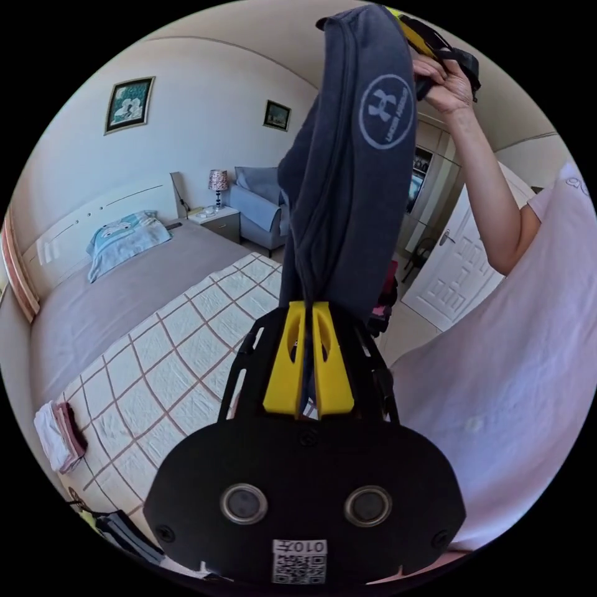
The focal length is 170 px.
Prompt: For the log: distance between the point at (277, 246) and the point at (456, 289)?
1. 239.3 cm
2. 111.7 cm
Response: 1.

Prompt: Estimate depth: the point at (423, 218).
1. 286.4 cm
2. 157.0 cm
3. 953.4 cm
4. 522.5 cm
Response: 1.

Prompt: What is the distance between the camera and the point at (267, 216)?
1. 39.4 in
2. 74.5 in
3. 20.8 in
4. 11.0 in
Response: 2.

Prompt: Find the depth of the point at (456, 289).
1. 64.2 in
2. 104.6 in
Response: 1.

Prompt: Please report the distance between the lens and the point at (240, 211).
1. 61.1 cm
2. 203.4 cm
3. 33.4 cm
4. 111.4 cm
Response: 2.

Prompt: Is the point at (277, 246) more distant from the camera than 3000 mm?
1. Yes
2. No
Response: 2.

